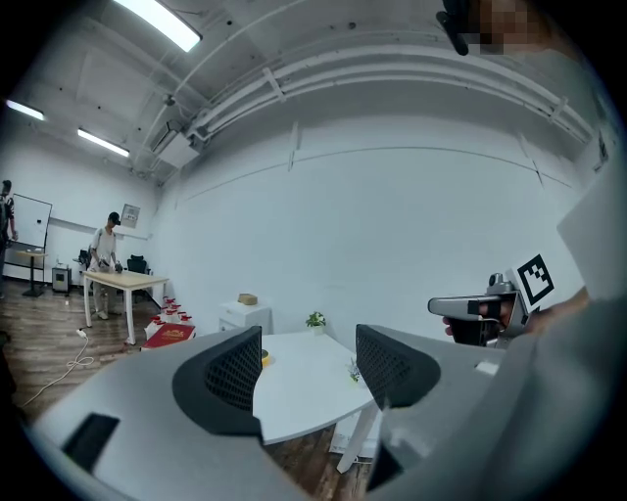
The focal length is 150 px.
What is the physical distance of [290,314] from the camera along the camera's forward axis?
1.08 meters

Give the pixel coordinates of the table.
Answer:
(304, 391)

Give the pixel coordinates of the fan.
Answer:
(265, 359)

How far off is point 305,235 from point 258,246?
1.533 feet

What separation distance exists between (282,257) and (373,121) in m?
1.51

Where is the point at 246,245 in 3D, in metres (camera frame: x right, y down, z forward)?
(-0.636, -0.057, 1.346)

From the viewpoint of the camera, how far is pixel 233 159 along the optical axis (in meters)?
1.71

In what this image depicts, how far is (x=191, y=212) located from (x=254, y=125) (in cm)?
165.1

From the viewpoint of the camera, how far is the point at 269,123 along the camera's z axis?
1.60m

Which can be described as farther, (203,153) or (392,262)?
(203,153)

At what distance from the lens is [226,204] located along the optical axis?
1570 millimetres

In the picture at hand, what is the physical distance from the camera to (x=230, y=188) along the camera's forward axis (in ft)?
5.24

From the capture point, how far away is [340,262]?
1009mm

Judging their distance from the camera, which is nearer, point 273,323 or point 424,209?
point 424,209

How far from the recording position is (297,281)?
3.624 feet

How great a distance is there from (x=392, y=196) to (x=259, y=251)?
1162 millimetres

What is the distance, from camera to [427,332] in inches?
28.88

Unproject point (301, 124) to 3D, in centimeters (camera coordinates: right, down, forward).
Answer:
(-13.4, -144.2, 138.4)

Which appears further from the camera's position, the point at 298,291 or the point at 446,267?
the point at 298,291
